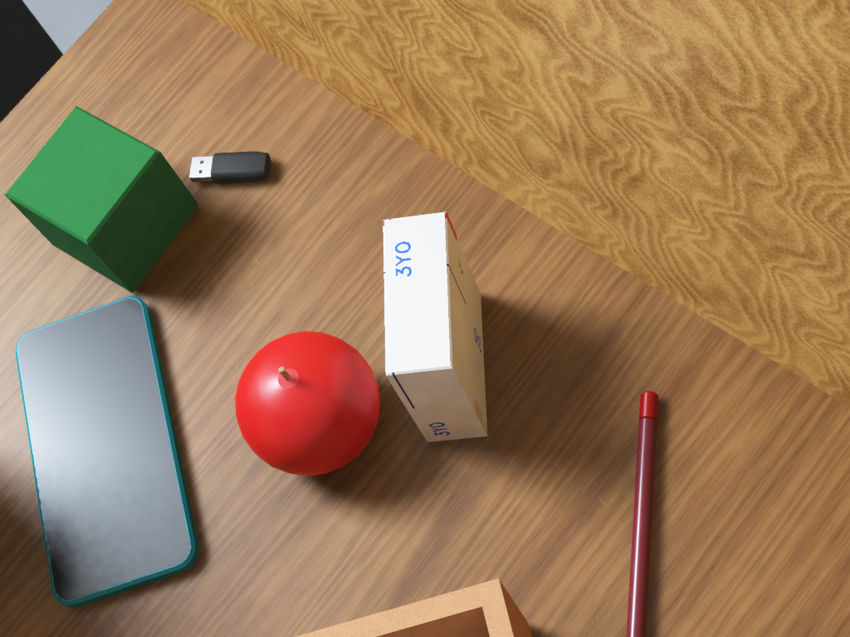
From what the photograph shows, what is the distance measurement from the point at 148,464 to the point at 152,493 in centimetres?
1.5

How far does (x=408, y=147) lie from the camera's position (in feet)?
2.37

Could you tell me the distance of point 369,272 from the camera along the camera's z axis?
697mm

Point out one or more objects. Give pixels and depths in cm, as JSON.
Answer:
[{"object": "block", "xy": [104, 198], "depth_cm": 67.9}, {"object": "box", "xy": [433, 328], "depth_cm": 58.8}]

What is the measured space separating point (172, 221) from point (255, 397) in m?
0.14

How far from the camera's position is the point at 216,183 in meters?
0.73

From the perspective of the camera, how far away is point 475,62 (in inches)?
23.10

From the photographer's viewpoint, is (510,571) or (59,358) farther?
(59,358)

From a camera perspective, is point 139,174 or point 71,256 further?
point 71,256

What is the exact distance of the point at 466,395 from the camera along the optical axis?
0.60 metres

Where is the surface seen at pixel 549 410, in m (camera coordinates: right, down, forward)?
(0.055, 0.041, 0.649)

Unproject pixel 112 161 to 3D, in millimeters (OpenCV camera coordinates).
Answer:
(-145, -73, 687)

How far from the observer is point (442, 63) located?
0.61m

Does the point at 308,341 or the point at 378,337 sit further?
the point at 378,337

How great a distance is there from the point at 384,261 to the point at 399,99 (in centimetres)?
11.1

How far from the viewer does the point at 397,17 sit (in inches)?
23.72

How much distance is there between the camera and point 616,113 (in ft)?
1.76

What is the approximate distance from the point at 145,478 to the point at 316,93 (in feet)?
0.70
